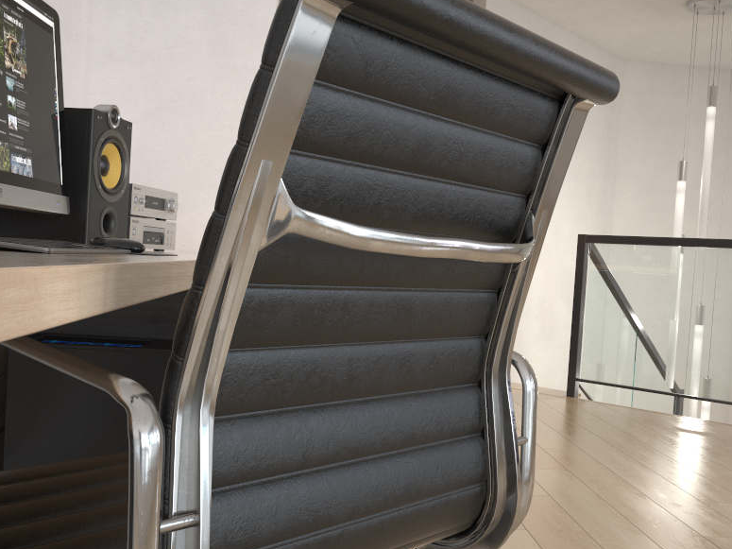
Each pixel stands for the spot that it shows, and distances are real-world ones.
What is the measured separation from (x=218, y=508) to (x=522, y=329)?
5.95 meters

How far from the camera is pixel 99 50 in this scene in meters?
2.76

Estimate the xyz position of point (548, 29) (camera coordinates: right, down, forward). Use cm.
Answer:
(141, -190, 650)

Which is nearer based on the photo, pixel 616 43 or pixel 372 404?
pixel 372 404

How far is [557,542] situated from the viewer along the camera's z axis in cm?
235

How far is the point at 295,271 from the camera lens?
721 millimetres

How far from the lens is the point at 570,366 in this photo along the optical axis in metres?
5.13

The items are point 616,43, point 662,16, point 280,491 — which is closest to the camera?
point 280,491

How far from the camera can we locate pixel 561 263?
689 centimetres

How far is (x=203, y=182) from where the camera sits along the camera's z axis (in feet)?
9.16

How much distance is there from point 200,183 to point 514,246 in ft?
6.82

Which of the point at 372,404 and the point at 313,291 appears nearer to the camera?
the point at 313,291

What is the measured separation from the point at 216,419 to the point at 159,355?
1297mm

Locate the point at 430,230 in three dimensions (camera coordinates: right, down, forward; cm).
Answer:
(6, -4, 84)

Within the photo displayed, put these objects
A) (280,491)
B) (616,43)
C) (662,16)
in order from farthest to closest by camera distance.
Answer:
(616,43), (662,16), (280,491)

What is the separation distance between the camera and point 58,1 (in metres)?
2.43

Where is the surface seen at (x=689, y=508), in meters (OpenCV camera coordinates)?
(1.08, 0.79, 2.78)

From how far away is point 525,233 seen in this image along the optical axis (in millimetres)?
949

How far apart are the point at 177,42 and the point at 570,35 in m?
4.73

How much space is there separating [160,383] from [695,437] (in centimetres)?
302

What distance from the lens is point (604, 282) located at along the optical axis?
502cm

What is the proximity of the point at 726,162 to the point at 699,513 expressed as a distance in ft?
18.6

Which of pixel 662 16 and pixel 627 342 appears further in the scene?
pixel 662 16
